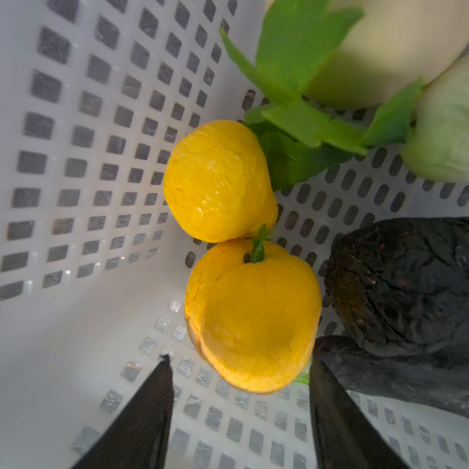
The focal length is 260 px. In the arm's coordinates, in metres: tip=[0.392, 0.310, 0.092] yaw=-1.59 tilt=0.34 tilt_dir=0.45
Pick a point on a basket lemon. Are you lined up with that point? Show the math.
Basket lemon: at (221, 201)
Where the gripper would land: (239, 364)
Gap right in the picture ≈ -0.009 m
Gap up in the picture ≈ 0.058 m
Picture right, in the arm's axes = (cos(yaw), sin(yaw)) = (cos(-1.59), sin(-1.59)) = (-0.019, -1.000)
Picture up, in the arm's axes = (-sin(yaw), cos(yaw)) = (1.000, -0.019)
Move = gap right × picture right + gap up × picture up = -0.009 × (-0.019, -1.000) + 0.058 × (1.000, -0.019) = (0.058, 0.008) m
Target = tip + move = (0.392, 0.310) + (0.058, 0.008) = (0.450, 0.318) m
Length of the move = √(0.058² + 0.008²) = 0.059 m
Lined up (within 0.02 m)? 0.059 ≥ 0.02, so no
